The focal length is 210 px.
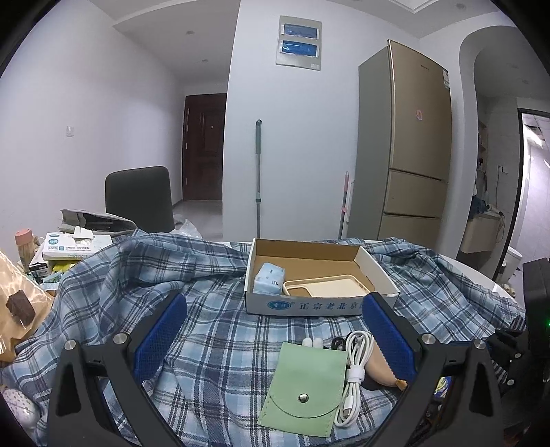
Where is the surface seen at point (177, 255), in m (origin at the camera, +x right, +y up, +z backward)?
(-0.160, -0.038, -0.323)

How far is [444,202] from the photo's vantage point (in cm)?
105.7

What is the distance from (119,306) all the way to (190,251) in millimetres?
156

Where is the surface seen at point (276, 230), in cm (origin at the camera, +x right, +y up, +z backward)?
(1.2, 0.9, -155.8)

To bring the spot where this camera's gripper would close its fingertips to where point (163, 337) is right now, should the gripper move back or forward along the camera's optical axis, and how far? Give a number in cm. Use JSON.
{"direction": "back", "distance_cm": 5.6}

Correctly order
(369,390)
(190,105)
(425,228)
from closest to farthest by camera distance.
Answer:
1. (369,390)
2. (425,228)
3. (190,105)

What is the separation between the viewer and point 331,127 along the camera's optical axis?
1.331 metres

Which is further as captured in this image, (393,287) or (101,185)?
(101,185)

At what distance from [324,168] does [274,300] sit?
1329mm

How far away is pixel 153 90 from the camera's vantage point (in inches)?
81.28

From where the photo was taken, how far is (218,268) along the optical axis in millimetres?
357

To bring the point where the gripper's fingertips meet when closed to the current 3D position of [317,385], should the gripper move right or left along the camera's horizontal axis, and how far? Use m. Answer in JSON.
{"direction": "right", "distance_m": 0.041}

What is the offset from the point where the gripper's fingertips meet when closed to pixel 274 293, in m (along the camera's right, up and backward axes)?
(-0.001, -0.057, -0.177)

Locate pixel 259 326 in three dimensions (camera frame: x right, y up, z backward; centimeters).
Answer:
(-2.1, -13.0, -27.0)

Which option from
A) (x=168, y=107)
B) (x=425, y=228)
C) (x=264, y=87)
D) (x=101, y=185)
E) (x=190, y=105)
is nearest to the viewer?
(x=425, y=228)

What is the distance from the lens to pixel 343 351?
7.39 inches

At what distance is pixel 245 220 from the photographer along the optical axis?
59.80 inches

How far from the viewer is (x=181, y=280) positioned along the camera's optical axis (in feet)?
1.028

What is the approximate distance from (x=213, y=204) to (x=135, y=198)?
3057 mm

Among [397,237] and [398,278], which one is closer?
[398,278]

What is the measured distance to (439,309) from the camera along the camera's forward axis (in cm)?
28.6

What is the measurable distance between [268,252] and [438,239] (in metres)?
1.543

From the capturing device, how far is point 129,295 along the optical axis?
25.7 cm

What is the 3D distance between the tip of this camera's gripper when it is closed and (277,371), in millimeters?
111

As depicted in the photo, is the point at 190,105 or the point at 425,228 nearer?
the point at 425,228

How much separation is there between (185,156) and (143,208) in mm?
3305

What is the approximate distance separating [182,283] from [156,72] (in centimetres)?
325.2
